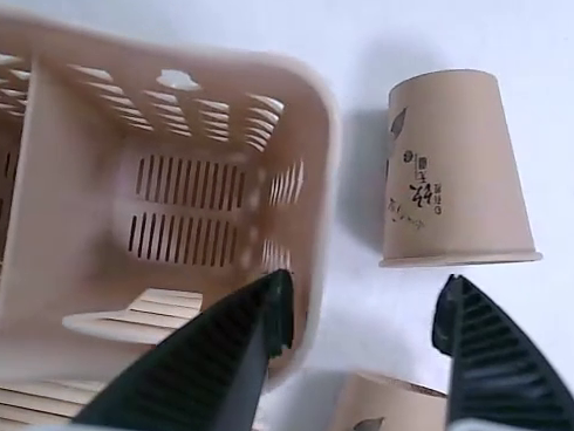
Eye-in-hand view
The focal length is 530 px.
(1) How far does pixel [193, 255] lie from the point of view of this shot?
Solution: About 11.6 in.
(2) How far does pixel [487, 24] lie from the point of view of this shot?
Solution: About 12.1 in.
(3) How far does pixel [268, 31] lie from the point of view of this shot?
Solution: About 11.5 in.
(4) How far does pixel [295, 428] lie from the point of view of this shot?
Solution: About 12.1 in.
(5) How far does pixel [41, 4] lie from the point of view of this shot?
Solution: About 10.9 in.
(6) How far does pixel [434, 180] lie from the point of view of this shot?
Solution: About 9.3 in.
